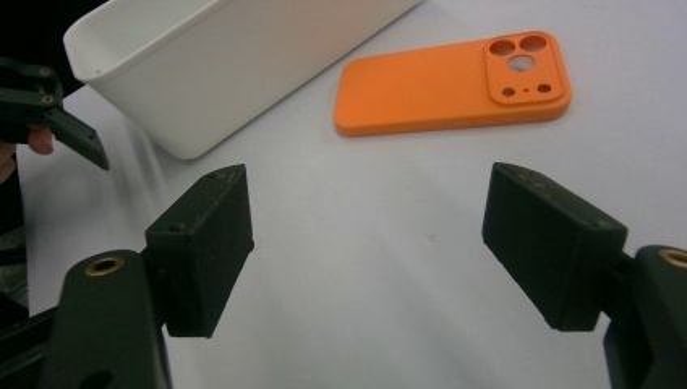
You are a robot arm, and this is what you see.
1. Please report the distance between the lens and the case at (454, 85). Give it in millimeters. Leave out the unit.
241
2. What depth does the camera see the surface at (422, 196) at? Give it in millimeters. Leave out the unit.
215
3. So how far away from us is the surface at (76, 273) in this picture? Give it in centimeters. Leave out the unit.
6.6
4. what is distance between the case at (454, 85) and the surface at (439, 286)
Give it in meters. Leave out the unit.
0.138
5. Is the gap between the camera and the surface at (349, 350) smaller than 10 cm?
no
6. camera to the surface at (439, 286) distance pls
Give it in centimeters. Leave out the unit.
18.4
